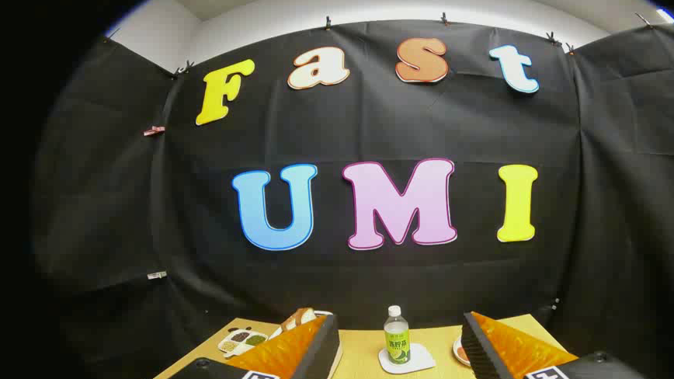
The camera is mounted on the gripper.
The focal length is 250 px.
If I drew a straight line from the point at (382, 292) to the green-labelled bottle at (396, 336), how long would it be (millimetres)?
310mm
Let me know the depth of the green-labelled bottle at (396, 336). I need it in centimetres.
48.6cm
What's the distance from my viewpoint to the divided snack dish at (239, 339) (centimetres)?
71.6cm
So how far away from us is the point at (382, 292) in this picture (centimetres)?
79.5cm
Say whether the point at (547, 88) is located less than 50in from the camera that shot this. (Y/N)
Y
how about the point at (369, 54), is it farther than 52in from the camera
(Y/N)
N
